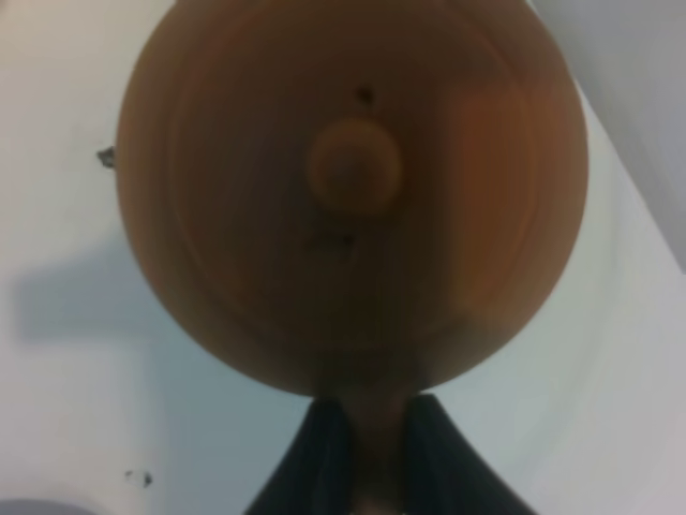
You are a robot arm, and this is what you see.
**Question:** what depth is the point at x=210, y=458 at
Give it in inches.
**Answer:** It's about 9.3 in away.

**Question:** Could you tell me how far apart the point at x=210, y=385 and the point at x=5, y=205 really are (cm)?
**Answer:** Roughly 8.9 cm in a straight line.

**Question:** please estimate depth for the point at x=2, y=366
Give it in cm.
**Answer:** 19.8 cm or so.

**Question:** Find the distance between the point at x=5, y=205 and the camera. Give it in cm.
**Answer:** Roughly 19.6 cm.

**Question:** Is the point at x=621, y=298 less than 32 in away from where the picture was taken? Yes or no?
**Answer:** yes

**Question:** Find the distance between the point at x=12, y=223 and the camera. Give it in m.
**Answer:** It's roughly 0.198 m from the lens.

